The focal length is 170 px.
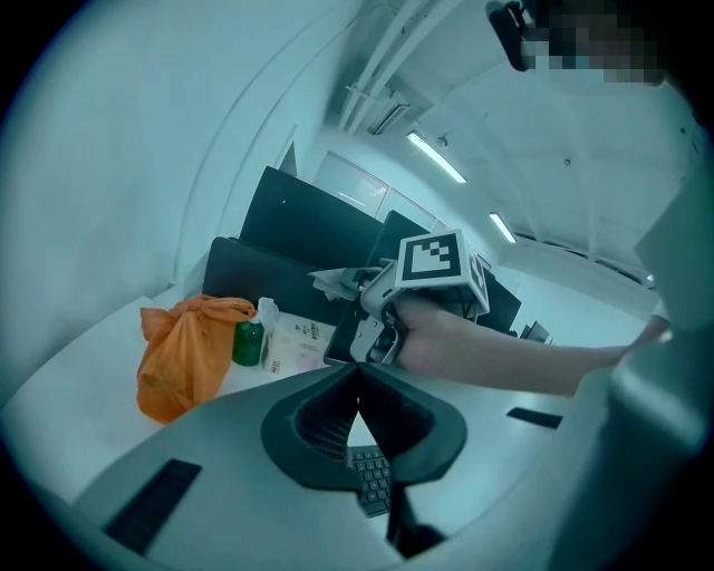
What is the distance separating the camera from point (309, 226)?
483mm

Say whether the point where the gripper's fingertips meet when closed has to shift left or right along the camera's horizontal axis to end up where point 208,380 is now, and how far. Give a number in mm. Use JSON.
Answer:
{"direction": "left", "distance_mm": 262}

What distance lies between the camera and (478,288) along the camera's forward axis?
132 mm

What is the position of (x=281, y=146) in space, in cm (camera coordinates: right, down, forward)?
(-56.6, -106.9, 105.0)

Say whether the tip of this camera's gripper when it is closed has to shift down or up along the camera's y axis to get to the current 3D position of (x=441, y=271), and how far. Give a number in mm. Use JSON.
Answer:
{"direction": "up", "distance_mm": 63}

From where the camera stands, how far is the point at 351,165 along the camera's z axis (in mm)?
2382

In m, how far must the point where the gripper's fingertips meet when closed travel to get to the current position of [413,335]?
0.065

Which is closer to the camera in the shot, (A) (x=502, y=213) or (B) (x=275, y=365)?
(B) (x=275, y=365)

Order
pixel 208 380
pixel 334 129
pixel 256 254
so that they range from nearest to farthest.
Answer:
1. pixel 208 380
2. pixel 256 254
3. pixel 334 129

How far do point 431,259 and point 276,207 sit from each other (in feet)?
1.484

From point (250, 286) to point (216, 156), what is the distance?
590 millimetres

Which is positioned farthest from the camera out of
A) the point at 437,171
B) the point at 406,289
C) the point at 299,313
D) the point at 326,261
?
the point at 437,171

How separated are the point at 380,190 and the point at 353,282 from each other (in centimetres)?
291.5

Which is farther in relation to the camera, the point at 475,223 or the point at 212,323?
the point at 475,223

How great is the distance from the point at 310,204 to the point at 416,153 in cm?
327.5

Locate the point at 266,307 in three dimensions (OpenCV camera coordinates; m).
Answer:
(-0.202, 0.056, 0.361)

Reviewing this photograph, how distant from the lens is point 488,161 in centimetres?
214.4

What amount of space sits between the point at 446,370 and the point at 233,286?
439mm

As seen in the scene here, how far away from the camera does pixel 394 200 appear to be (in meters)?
2.750

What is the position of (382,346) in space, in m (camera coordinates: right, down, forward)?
(0.029, 0.065, 0.167)

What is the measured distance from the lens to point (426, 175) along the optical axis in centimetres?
275.1

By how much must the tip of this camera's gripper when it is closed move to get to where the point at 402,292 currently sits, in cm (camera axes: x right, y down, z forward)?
(4.0, -4.4, 5.6)

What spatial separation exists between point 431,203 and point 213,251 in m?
3.533

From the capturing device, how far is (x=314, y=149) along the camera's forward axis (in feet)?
7.005

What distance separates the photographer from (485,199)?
3.221m

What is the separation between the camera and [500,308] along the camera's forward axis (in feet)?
1.297

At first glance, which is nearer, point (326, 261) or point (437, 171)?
point (326, 261)
